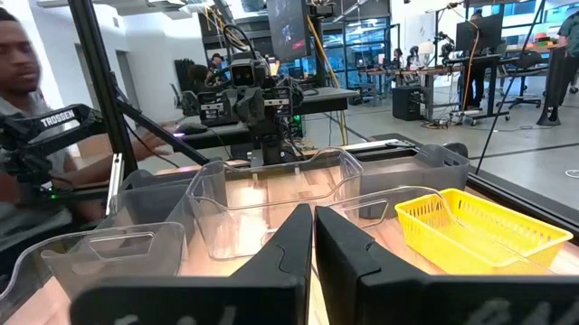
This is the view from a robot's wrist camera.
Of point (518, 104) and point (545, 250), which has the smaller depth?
point (545, 250)

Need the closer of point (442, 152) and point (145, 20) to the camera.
point (442, 152)

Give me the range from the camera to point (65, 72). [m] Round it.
4.0 m

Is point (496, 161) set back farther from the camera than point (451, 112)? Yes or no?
no

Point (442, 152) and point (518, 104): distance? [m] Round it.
5.7 m

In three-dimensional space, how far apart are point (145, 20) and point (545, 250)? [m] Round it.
5.1 m

